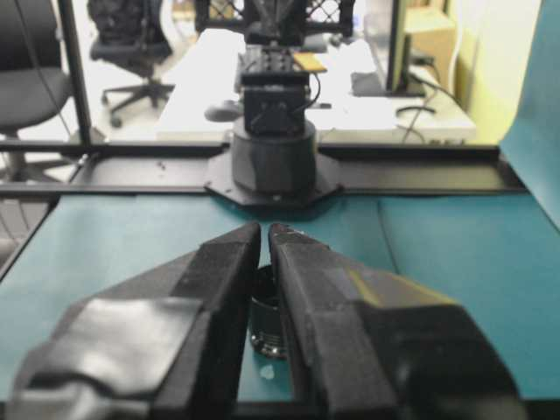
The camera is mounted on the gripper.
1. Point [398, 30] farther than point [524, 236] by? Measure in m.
0.46 meters.
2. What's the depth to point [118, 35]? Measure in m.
2.75 meters.
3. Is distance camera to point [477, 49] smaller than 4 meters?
Yes.
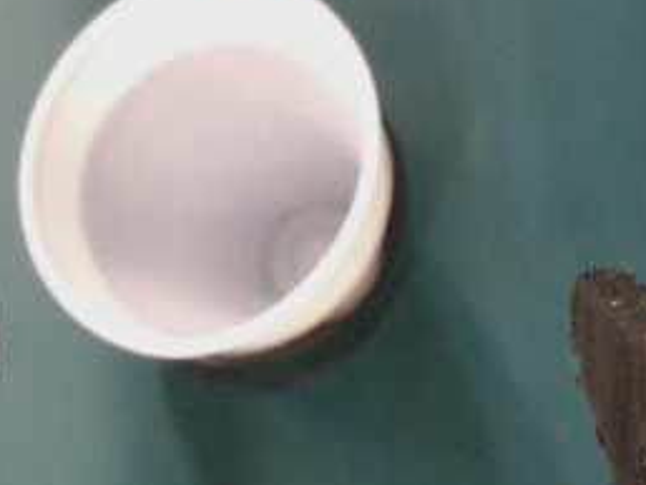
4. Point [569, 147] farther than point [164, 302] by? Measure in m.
0.06 meters.
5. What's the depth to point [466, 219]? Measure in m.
0.40 meters.
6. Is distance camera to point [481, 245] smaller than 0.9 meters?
Yes.
